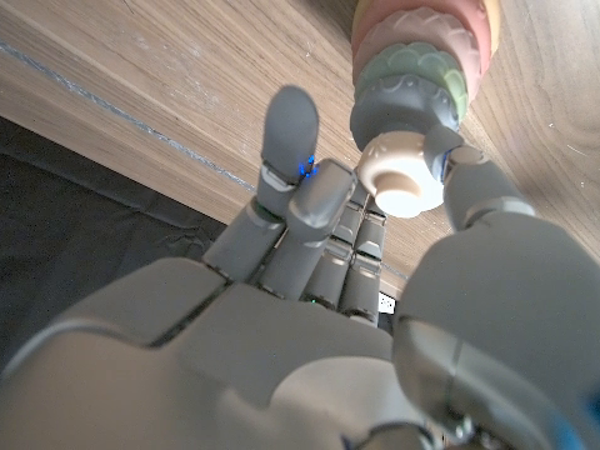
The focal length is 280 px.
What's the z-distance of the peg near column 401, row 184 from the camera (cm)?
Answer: 12.4 cm.
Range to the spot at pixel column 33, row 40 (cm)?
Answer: The camera is 34.2 cm from the spot at pixel column 33, row 40.
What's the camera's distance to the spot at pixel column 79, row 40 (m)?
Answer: Approximately 0.316 m.
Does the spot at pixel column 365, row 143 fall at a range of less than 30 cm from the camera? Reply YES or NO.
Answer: YES.
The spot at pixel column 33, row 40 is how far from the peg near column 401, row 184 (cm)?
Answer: 41.8 cm
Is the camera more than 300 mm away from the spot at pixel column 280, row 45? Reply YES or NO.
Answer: NO.
